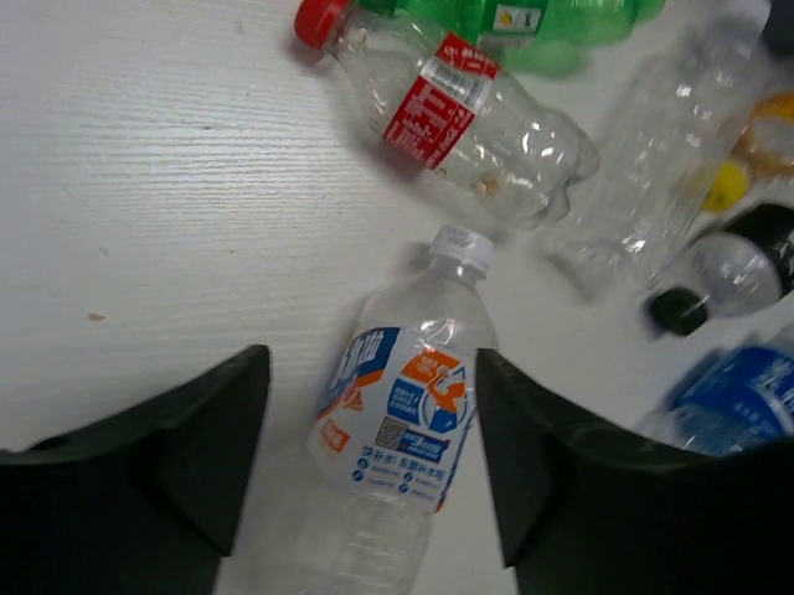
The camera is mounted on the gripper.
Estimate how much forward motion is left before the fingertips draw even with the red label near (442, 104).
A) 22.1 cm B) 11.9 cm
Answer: B
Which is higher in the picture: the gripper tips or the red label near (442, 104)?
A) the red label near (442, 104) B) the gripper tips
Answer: A
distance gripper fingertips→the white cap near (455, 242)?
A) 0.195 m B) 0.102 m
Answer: B
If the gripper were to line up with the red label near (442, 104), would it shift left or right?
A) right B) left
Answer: A
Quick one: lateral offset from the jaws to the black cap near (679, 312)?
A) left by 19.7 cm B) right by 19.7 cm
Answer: B
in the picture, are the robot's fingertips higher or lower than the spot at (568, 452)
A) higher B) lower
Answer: A
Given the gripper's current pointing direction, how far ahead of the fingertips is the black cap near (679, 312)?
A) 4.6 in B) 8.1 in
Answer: A
